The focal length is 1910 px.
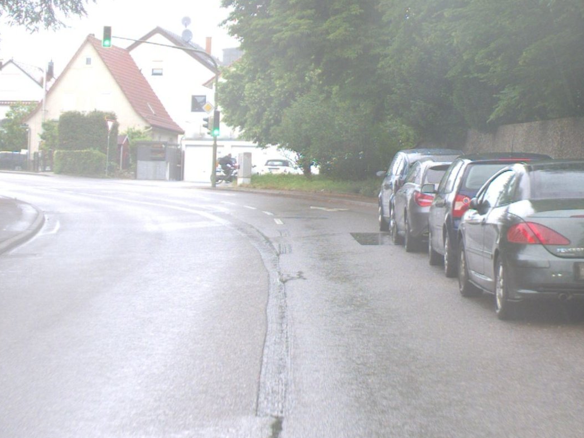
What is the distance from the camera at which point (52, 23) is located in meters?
53.7

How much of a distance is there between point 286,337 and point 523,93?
28059 mm

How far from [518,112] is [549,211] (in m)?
26.8

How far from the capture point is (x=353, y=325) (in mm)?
16510

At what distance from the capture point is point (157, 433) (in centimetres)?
1035

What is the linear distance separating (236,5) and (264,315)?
49.5 meters

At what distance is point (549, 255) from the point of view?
16234 mm

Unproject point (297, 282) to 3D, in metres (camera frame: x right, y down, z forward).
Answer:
(0.06, 0.70, 21.52)

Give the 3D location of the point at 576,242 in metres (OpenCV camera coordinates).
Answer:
(2.42, 0.20, 16.25)

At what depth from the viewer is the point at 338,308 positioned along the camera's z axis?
1853 centimetres

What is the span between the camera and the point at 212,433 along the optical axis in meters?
10.4

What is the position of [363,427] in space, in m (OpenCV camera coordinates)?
(0.40, 1.16, 10.74)

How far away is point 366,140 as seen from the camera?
74866 mm

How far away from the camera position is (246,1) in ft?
217

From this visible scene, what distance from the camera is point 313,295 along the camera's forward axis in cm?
1980
